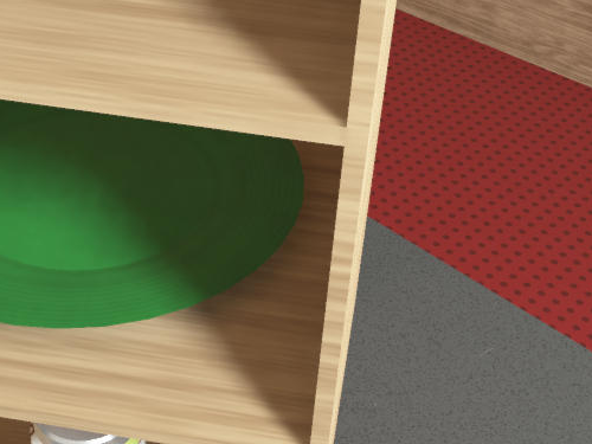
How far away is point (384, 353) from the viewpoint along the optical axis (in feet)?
2.77

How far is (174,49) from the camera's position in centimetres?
43.5

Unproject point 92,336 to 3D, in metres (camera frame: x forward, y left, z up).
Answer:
(0.569, 0.105, -0.059)

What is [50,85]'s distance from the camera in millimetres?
409

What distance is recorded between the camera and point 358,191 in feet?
1.37

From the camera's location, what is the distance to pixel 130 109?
40.9 centimetres

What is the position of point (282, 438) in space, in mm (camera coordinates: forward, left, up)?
(526, 7, -103)

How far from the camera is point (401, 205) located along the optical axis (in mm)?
2461

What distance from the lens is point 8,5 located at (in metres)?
0.45

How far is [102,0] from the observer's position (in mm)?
462

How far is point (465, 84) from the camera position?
287.3 centimetres

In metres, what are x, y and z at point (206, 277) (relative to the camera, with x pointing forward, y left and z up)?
(0.591, 0.048, -0.030)
